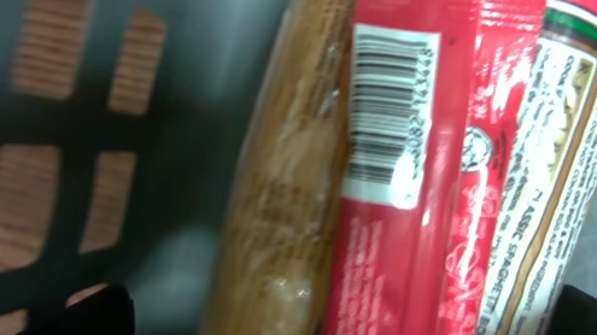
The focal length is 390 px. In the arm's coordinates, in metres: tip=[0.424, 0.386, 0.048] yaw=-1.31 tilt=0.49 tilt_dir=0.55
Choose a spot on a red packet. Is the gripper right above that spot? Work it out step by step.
Red packet: at (416, 15)
Spot straight below the gripper: (329, 307)
Gap right in the picture ≈ 0.019 m
Gap up in the picture ≈ 0.059 m
Picture right, in the arm's axes = (cos(yaw), sin(yaw)) = (cos(-1.31), sin(-1.31)) = (0.258, -0.966)
Picture up, in the arm's axes = (-sin(yaw), cos(yaw)) = (0.966, 0.258)
Move = gap right × picture right + gap up × picture up = 0.019 × (0.258, -0.966) + 0.059 × (0.966, 0.258) = (0.062, -0.003) m
Target = tip + move = (0.424, 0.386) + (0.062, -0.003) = (0.486, 0.383) m
Length of the move = √(0.062² + (-0.003)²) = 0.062 m
Lined up (within 0.02 m)? 0.062 ≥ 0.02, so no
